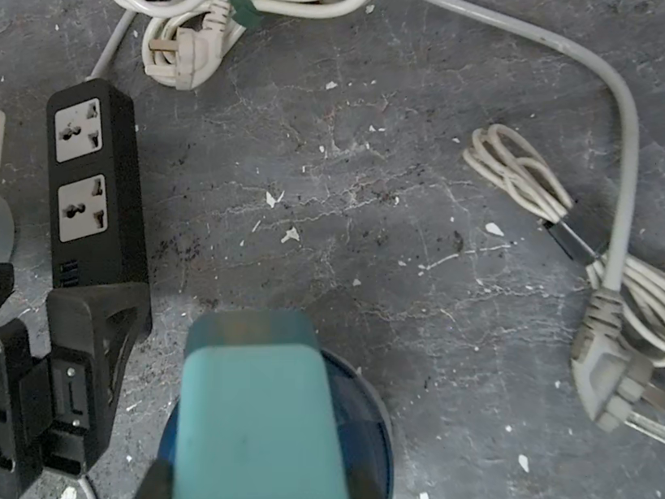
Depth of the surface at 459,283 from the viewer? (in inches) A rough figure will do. 12 inches
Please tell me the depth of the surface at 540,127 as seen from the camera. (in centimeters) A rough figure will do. 30 centimeters
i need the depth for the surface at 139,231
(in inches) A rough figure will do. 13 inches
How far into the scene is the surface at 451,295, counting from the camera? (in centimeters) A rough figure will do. 30 centimeters
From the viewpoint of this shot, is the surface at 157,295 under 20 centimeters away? no
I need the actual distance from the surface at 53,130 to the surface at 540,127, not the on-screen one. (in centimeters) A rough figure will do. 29 centimeters
